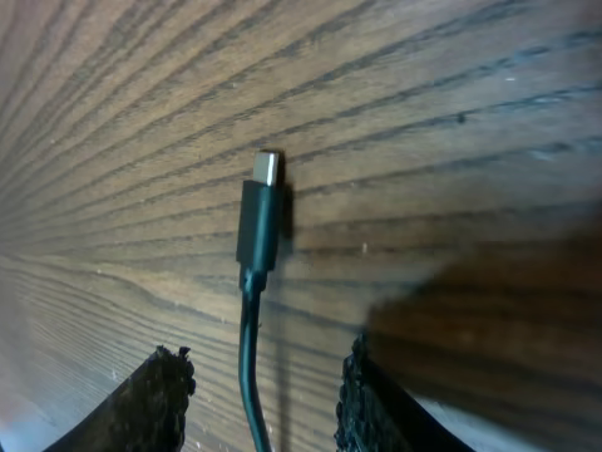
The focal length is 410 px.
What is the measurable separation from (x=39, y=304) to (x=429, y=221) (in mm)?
261

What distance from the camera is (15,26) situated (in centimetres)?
14.8

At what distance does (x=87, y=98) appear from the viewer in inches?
5.30

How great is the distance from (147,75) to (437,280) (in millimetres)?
93

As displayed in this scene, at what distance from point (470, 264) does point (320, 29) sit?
53 millimetres

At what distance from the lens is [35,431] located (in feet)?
1.354

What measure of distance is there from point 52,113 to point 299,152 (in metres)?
0.119

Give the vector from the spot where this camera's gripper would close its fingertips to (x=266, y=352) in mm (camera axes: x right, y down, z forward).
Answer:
(-3, 4, 28)

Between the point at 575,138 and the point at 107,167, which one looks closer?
the point at 575,138

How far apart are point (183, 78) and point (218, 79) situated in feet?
0.043

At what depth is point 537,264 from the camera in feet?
0.232

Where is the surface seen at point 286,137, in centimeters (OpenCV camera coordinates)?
(-0.3, -2.0, 9.2)

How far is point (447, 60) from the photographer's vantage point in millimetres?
68

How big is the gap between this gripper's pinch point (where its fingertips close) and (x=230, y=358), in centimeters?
4.6

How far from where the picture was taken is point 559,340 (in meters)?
0.073

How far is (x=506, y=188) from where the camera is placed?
0.070m

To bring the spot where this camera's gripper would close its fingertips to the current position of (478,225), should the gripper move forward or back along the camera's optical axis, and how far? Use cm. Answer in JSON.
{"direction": "back", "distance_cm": 2.0}

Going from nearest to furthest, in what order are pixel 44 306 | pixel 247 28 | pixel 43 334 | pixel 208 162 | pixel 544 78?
pixel 544 78
pixel 247 28
pixel 208 162
pixel 44 306
pixel 43 334

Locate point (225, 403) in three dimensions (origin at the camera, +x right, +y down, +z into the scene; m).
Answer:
(-0.028, 0.065, 0.148)

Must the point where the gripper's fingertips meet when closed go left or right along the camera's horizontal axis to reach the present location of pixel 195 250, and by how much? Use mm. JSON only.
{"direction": "left", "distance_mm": 26}

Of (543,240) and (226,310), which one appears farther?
(226,310)

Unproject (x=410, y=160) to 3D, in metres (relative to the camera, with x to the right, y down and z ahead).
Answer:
(0.020, -0.012, 0.077)

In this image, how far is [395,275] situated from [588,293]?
0.106ft

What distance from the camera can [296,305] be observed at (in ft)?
0.354

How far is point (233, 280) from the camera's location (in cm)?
12.0

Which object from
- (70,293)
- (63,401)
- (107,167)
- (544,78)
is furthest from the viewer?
(63,401)

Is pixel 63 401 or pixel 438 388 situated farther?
pixel 63 401
